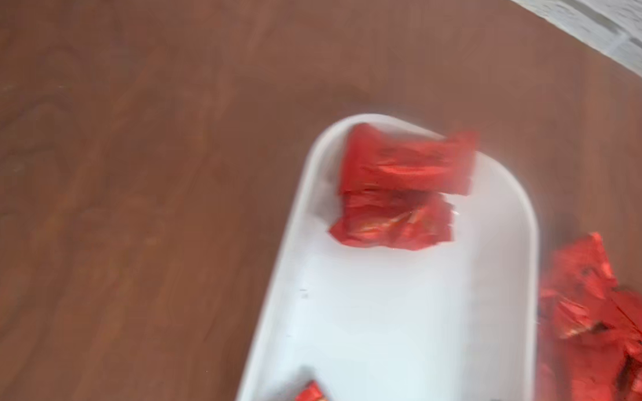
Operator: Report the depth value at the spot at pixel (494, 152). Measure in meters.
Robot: About 0.346m.
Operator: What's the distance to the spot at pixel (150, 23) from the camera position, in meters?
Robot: About 0.326m.
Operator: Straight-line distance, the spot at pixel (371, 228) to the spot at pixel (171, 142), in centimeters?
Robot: About 15.6cm.
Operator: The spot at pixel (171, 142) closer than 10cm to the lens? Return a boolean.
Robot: False
